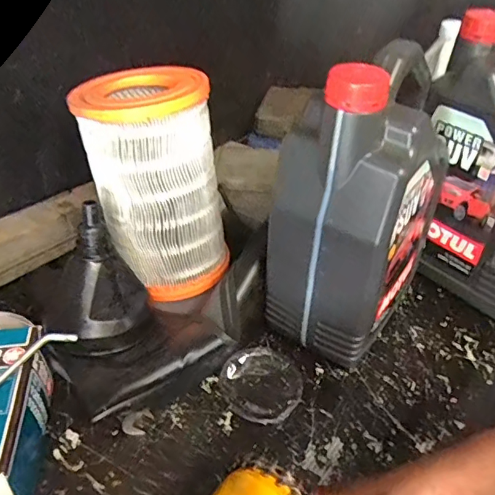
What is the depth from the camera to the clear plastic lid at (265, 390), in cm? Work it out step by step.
Opposite edges: (217, 385), (303, 385)
Physical span parallel to the image plane: about 10.2 cm
Span in the image = 303 - 217 = 86 px
Focal length: about 480 px
Distance = focal length * physical span / span in the image = 480 * 10.2 / 86 = 56.9 cm
